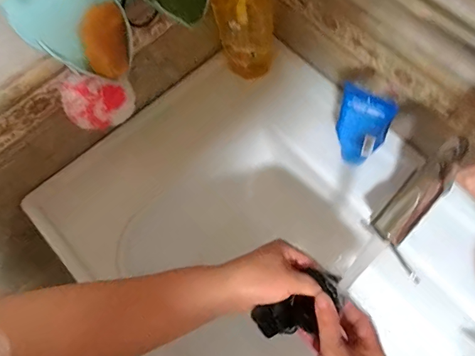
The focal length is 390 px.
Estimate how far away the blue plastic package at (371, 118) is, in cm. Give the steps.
Edge pixels: (373, 92), (344, 161)
Real size ~ 9.9 cm
Apparent size = sqrt((373 - 344)**2 + (161 - 92)**2) = 75 px
Depth = focal length * real size / apparent size = 390 * 9.9 / 75 = 51.5 cm
